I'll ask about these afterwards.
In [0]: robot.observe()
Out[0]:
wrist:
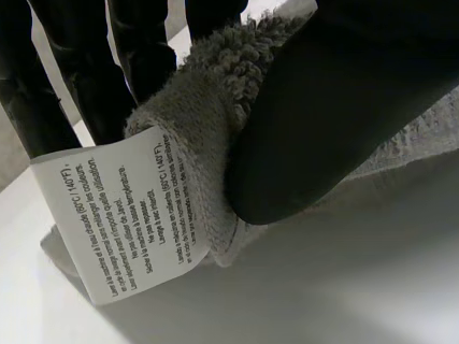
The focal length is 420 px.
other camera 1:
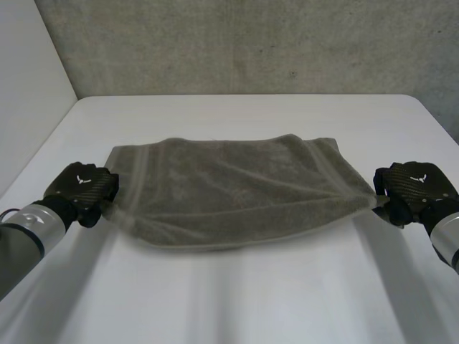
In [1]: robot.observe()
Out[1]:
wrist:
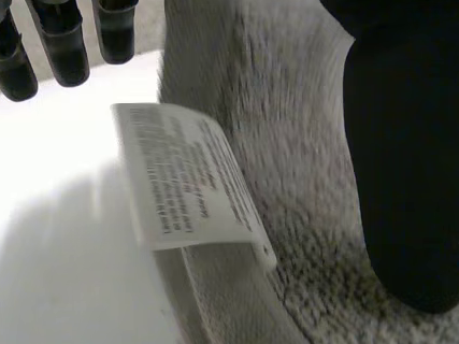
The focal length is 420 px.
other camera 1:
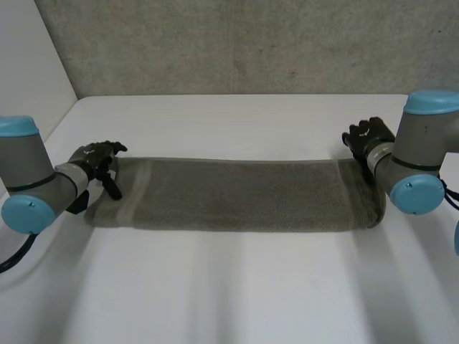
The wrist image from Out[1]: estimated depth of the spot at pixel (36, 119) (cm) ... 43
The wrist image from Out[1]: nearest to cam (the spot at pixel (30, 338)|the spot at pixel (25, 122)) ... spot at pixel (30, 338)
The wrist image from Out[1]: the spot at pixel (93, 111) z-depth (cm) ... 43
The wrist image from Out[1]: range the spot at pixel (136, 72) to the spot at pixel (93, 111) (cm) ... 9
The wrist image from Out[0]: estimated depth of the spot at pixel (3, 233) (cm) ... 50
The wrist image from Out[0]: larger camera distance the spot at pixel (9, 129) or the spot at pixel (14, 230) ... spot at pixel (9, 129)
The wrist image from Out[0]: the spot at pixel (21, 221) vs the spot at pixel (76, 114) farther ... spot at pixel (76, 114)
